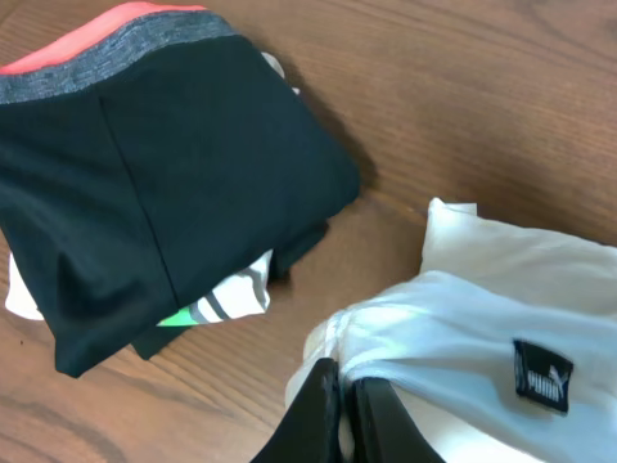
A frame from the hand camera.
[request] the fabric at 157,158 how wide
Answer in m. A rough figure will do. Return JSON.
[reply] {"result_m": 0.20}
